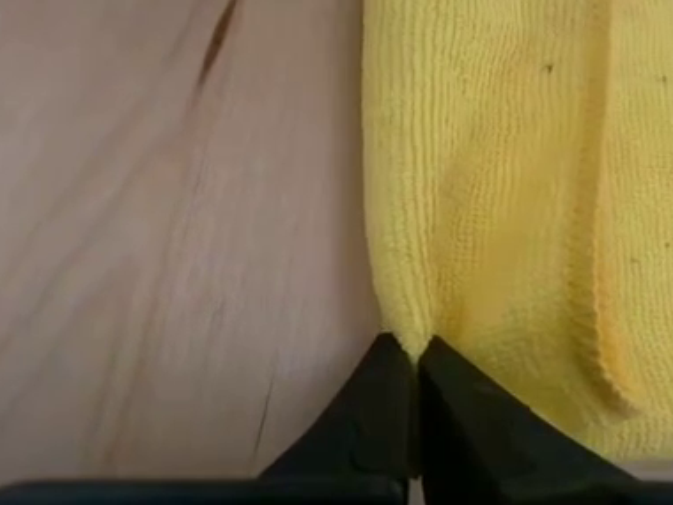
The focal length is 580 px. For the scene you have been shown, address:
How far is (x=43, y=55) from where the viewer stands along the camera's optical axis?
111mm

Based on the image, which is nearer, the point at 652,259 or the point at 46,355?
the point at 46,355

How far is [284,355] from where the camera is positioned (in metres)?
0.106

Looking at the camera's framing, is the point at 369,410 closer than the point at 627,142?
Yes

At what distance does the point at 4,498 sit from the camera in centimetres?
3.6

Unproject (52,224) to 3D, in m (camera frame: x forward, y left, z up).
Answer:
(0.103, 0.050, 0.005)

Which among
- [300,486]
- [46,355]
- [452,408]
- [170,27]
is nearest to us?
[300,486]

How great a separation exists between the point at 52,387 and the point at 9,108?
0.166 feet

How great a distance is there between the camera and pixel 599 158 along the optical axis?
13.3cm

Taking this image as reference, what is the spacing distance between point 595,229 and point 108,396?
0.339ft

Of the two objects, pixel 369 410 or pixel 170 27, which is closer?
pixel 369 410

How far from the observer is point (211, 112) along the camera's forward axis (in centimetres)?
11.6

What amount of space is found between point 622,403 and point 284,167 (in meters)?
0.084

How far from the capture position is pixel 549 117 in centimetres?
13.4

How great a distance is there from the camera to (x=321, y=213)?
4.57 inches

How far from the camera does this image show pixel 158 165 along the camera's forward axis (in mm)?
110

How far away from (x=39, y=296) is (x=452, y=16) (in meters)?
0.103

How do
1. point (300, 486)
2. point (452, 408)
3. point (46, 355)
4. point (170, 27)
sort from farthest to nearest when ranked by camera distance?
1. point (170, 27)
2. point (46, 355)
3. point (452, 408)
4. point (300, 486)

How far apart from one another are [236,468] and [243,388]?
0.045 feet

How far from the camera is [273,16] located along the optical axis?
12.6 centimetres

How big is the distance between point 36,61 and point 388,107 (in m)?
0.068

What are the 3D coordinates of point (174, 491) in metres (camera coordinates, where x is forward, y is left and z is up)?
(0.036, 0.010, -0.015)

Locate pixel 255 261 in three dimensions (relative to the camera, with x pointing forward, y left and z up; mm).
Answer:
(110, 15, -2)
